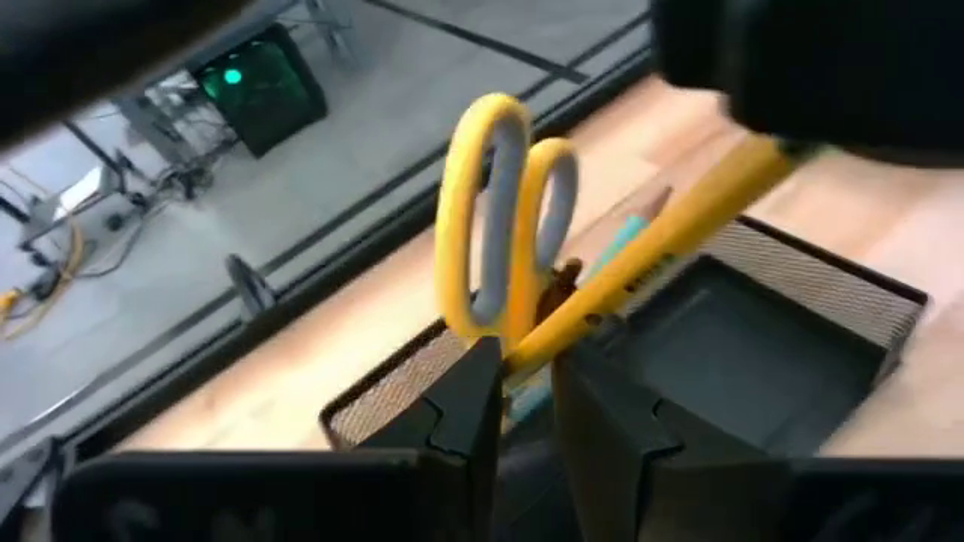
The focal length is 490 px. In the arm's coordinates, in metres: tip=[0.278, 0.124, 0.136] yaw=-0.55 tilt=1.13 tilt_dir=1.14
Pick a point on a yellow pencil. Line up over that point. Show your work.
Yellow pencil: at (663, 249)
Where the gripper would land: below the image
Offset right in the image ≈ 0.024 m
Offset up in the image ≈ -0.013 m (as if seen from straight overhead; perspective puts the point's pixel above the landing spot)
Image right, in the arm's axes = (cos(yaw), sin(yaw)) = (cos(-0.55), sin(-0.55)) = (0.853, -0.523)
Image up, in the arm's axes = (-sin(yaw), cos(yaw)) = (0.523, 0.853)
Move = offset right × image right + offset up × image up = 0.024 × (0.853, -0.523) + (-0.013) × (0.523, 0.853) = (0.014, -0.024) m
Target = tip + move = (0.278, 0.124) + (0.014, -0.024) = (0.292, 0.100) m
Distance to move = √(0.014² + (-0.024)²) = 0.028 m
Lined up already (within 0.02 m)? 0.028 ≥ 0.02, so no
